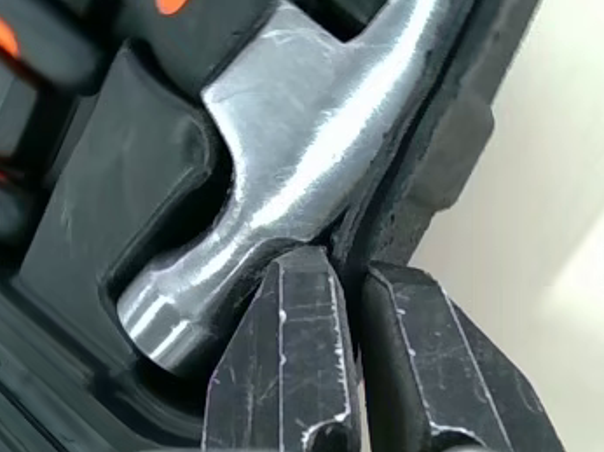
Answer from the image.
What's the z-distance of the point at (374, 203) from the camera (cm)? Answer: The point at (374, 203) is at a depth of 8.9 cm.
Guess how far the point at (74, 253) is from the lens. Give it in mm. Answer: The point at (74, 253) is at a depth of 109 mm.
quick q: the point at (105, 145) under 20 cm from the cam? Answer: yes
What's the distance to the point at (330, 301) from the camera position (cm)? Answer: The point at (330, 301) lies at roughly 7.4 cm from the camera.
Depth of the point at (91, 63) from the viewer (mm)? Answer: The camera is separated from the point at (91, 63) by 109 mm.
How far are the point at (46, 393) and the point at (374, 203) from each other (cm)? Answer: The straight-line distance between the point at (46, 393) and the point at (374, 203) is 6.0 cm.
